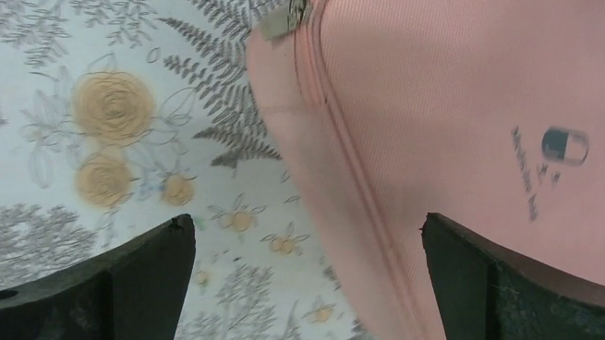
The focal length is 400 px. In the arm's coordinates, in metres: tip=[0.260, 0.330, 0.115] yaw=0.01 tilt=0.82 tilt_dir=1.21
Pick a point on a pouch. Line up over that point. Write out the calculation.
Pouch: pixel (463, 69)
Where the gripper would land: (246, 183)
Offset right in the image ≈ 0.081 m
Offset up in the image ≈ 0.061 m
Image right, in the arm's axes = (cos(yaw), sin(yaw)) = (cos(0.01), sin(0.01)) = (1.000, 0.010)
Image up, in the arm's axes = (-sin(yaw), cos(yaw)) = (-0.010, 1.000)
Move = offset right · image right + offset up · image up = 0.081 · (1.000, 0.010) + 0.061 · (-0.010, 1.000) = (0.080, 0.062) m
Goal = tip + move = (0.260, 0.330) + (0.080, 0.062) = (0.340, 0.392) m
Length of the move = √(0.080² + 0.062²) = 0.101 m
Lined up already (within 0.02 m)? 0.101 ≥ 0.02, so no
